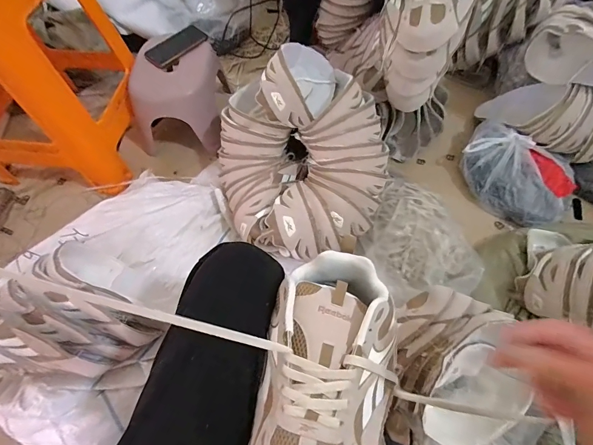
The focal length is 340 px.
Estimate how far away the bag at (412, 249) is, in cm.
75.6
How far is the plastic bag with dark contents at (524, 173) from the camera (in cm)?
82.6
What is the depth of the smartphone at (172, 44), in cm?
89.3
